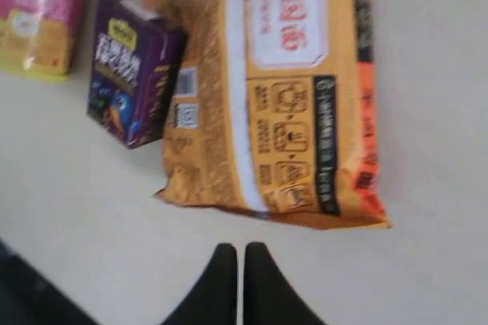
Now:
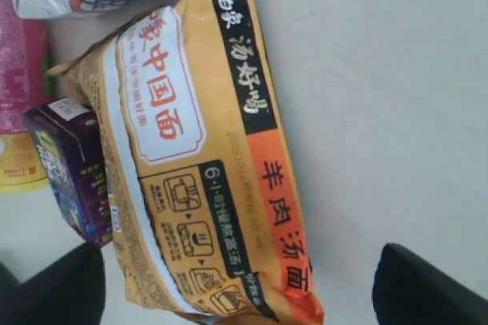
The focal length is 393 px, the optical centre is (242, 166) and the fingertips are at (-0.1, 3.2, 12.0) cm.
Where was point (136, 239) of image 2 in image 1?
[222, 132]
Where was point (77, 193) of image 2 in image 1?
[142, 87]
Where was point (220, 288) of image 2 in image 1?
[292, 184]
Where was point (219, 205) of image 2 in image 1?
[323, 112]
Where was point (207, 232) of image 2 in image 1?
[304, 132]
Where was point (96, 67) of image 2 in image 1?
out of view
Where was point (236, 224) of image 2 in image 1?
[335, 129]
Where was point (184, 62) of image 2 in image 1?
out of view
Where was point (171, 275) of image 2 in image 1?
[252, 166]
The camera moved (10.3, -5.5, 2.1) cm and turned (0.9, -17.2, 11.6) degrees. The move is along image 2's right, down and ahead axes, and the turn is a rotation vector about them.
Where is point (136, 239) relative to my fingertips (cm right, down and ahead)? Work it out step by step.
Match in image 1: (222, 132)
Lens distortion: small
With the camera's turn undone = (222, 132) rotated by (-0.9, 17.2, -11.6) degrees = (335, 130)
Parallax in x = 335 - 136 = 199 px
Pixels from centre = 335 - 242 = 93 px
Depth = (focal length * move right - pixels from centre * move ahead) / parallax = (393 * 10.3 - 93 * 2.1) / 199 = (4047.9 - 195.3) / 199 = 3852.6 / 199 = 19.4 cm
Right of the camera = (x - centre x) * depth / focal length = (136 - 242) * 19.4 / 393 = -5.2 cm
Down from the camera = (y - centre y) * depth / focal length = (239 - 166) * 19.4 / 393 = 3.6 cm
Offset = (right, down, depth) - fingertips = (-5.2, 3.6, 19.4) - (-0.1, 3.2, 12.0) = (-5.1, 0.4, 7.4) cm
Between the fingers? no
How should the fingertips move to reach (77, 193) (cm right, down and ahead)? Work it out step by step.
Match in image 1: (142, 87)
Lens distortion: small
With the camera's turn undone = (142, 87) rotated by (-0.9, 17.2, -11.6) degrees = (249, 105)
Parallax in x = 249 - 77 = 172 px
Pixels from centre = 249 - 242 = 7 px
Depth = (focal length * move right - pixels from centre * move ahead) / parallax = (393 * 10.3 - 7 * 2.1) / 172 = (4047.9 - 14.7) / 172 = 4033.2 / 172 = 23.4 cm
Right of the camera ~ -9.7 cm
Down from the camera ~ 1.6 cm
Offset = (right, down, depth) - fingertips = (-9.7, 1.6, 23.4) - (-0.1, 3.2, 12.0) = (-9.6, -1.6, 11.4) cm
Between the fingers? no
